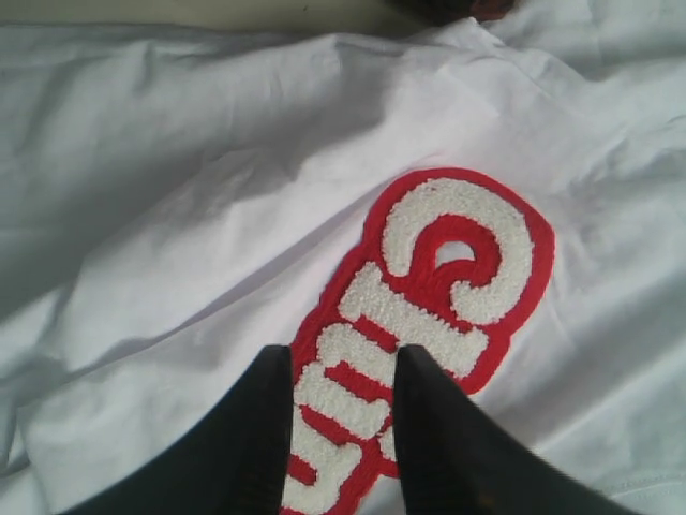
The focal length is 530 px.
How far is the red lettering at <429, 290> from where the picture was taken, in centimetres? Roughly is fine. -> The depth is 25 centimeters.
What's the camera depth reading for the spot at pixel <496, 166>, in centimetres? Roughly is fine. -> About 26 centimeters.
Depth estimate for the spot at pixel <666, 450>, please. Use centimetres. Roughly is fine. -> Approximately 24 centimeters.
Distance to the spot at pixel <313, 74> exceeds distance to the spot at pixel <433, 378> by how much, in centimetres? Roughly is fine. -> Around 18 centimeters, I think.
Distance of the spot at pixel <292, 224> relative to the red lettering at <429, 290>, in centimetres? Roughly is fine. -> About 7 centimeters, straight-line.
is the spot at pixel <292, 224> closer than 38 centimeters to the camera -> yes
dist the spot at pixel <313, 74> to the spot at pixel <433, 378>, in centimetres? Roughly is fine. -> Around 21 centimeters, point to point.
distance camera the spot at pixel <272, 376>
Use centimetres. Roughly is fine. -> That's 10 centimeters.
